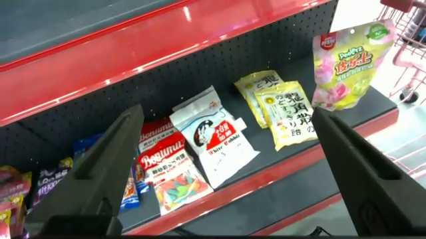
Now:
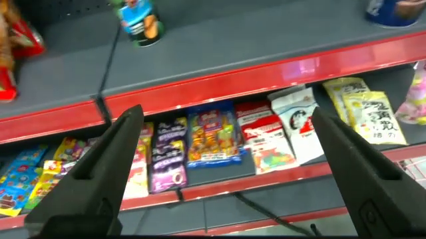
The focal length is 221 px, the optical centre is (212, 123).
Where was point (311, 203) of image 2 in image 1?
[260, 218]
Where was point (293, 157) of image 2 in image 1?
[204, 182]
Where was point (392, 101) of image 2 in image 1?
[306, 90]
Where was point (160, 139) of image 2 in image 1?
[39, 194]
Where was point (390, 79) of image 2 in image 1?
[304, 65]
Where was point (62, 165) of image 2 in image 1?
out of view
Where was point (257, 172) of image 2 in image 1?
[163, 212]
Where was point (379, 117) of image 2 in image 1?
[295, 111]
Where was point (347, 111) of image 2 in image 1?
[262, 110]
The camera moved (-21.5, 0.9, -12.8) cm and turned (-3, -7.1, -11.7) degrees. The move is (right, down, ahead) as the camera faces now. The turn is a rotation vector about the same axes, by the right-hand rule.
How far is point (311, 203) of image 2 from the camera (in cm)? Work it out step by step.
In image 1: (260, 218)
Lens distortion: small
Without the rotation = (260, 218) rotated by (3, 7.1, 11.7) degrees = (268, 218)
Disparity in x = 268 - 311 = -43 px
Pixels from centre = 268 - 212 = 56 px
Depth = (focal length × move right - pixels from centre × move ahead) / disparity = (221 × (-21.5) - 56 × (-12.8)) / (-43) = (-4751.5 - (-716.8)) / (-43) = -4034.7 / (-43) = 93.8 cm
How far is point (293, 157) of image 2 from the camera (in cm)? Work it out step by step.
In image 1: (204, 182)
Lens distortion: small
Without the rotation = (204, 182) rotated by (3, 7.1, 11.7) degrees = (221, 170)
Disparity in x = 221 - 293 = -72 px
Pixels from centre = 221 - 212 = 9 px
Depth = (focal length × move right - pixels from centre × move ahead) / disparity = (221 × (-21.5) - 9 × (-12.8)) / (-72) = (-4751.5 - (-115.2)) / (-72) = -4636.3 / (-72) = 64.4 cm
